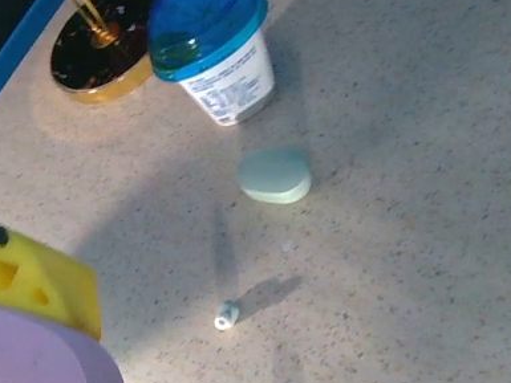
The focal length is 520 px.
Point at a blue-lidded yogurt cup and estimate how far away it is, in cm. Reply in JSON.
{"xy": [213, 47], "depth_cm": 38.0}
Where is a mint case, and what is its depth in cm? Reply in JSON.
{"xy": [275, 176], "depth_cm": 40.5}
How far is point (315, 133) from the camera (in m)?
0.432
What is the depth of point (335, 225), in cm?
39.5
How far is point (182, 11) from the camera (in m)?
0.396
